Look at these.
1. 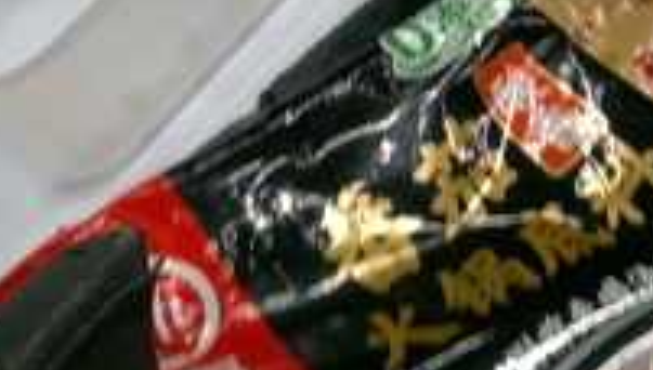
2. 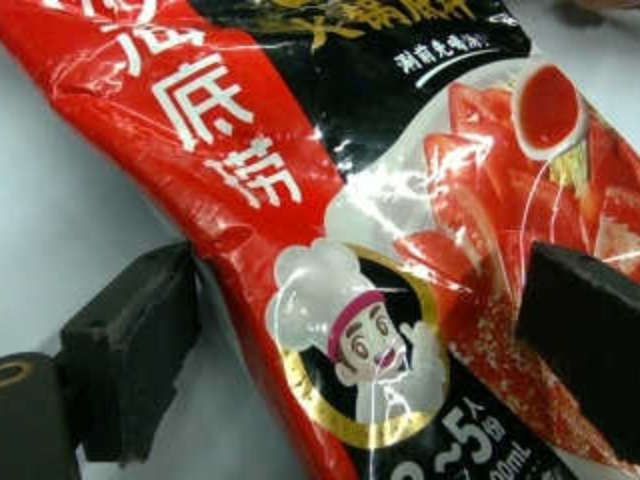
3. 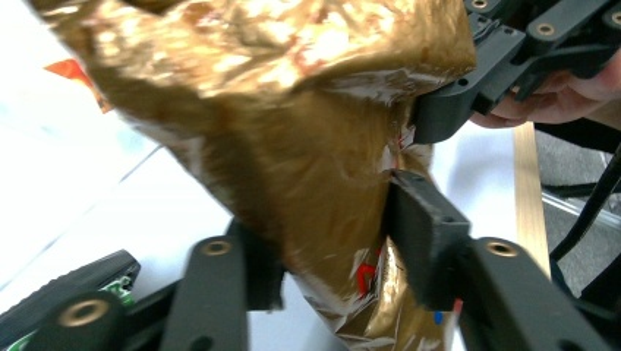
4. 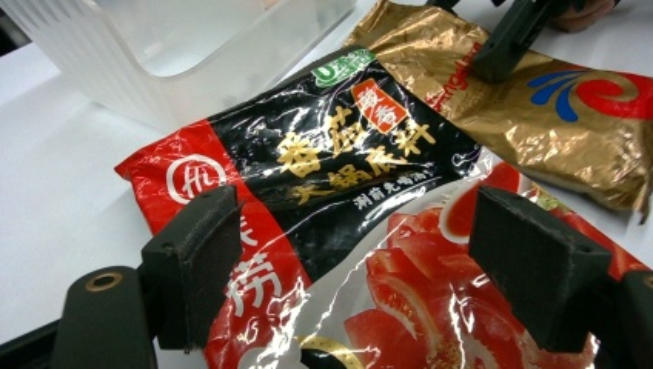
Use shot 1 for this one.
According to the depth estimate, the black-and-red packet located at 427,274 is fifteen centimetres from the camera.
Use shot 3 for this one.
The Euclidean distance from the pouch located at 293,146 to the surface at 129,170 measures eighteen centimetres.
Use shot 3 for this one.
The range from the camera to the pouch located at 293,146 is five centimetres.
